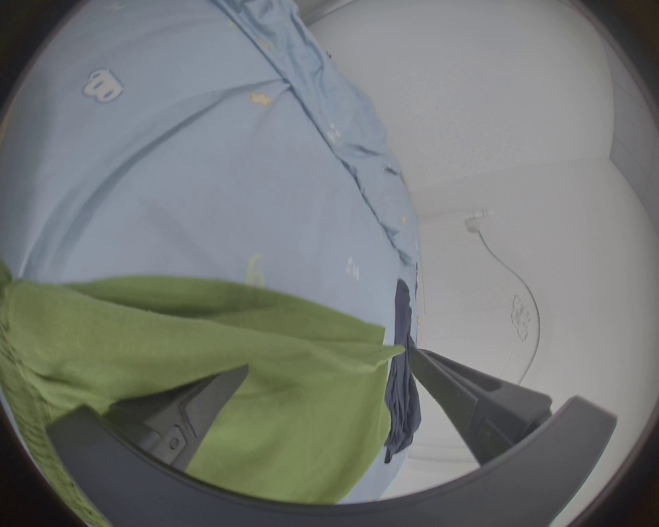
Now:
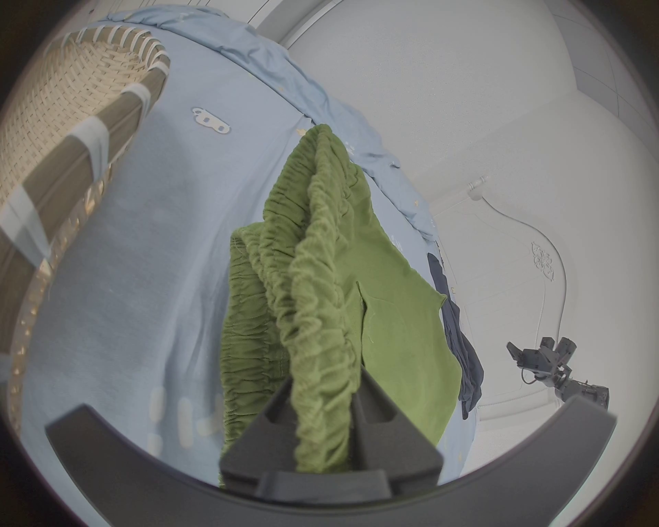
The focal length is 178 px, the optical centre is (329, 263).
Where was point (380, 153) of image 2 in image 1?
[375, 150]
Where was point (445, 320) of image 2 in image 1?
[394, 361]
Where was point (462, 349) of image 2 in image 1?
[404, 393]
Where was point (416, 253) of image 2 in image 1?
[383, 280]
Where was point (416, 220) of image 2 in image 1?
[398, 238]
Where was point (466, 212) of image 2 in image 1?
[457, 242]
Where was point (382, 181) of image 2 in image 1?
[365, 184]
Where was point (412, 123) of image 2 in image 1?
[430, 132]
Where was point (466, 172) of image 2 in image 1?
[469, 200]
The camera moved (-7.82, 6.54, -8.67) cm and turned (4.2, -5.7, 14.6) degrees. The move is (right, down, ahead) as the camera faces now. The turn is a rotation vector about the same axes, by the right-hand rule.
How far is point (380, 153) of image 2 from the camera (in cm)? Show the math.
Match in image 1: (375, 150)
Lens distortion: too large to triangulate
Depth ≈ 51.3 cm
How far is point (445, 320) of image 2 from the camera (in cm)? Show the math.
Match in image 1: (394, 361)
Lens distortion: too large to triangulate
Depth ≈ 50.1 cm
